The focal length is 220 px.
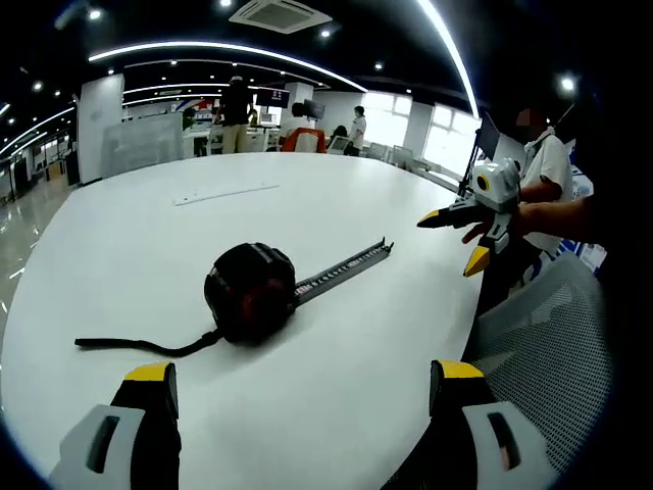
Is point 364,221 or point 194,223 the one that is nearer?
point 194,223

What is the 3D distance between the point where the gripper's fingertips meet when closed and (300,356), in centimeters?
8.9

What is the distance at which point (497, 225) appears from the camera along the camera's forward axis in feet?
0.798

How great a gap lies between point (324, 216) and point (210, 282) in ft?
1.093

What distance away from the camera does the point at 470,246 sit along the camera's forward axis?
0.517 m

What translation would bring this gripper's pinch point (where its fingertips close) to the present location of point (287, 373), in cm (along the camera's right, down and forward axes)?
(-3.0, 4.6, 6.3)

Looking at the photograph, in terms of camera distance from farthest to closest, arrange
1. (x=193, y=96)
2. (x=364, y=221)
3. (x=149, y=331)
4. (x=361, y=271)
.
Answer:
1. (x=193, y=96)
2. (x=364, y=221)
3. (x=361, y=271)
4. (x=149, y=331)

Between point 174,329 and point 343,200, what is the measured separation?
0.514 m

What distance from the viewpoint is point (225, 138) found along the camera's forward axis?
297.0 cm

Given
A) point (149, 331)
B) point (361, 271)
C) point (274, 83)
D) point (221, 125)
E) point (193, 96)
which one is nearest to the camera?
point (149, 331)

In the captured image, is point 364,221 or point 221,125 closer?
point 364,221

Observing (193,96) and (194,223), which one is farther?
(193,96)

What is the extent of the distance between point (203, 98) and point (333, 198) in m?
6.662

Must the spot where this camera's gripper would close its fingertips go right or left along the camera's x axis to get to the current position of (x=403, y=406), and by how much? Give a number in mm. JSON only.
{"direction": "right", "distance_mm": 80}

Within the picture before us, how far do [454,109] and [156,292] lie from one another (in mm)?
6531

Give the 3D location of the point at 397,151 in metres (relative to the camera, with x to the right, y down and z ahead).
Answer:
(1.752, -2.320, 4.032)

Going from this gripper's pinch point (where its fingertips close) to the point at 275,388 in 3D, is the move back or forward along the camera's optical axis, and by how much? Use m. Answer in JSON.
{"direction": "forward", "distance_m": 0.048}

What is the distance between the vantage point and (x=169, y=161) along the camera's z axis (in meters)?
0.833

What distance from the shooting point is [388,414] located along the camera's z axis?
0.152 metres

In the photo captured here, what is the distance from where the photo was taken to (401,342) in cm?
22.4

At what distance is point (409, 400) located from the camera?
6.47 inches

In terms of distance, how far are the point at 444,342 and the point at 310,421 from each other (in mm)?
192

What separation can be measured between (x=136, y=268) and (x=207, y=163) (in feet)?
2.260

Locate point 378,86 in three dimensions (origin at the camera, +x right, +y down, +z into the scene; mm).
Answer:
(1855, -5189, 4773)

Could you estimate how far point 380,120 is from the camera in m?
5.306

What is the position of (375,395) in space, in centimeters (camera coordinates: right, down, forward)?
(5.6, 12.8, 16.9)

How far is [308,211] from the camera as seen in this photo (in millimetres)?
477
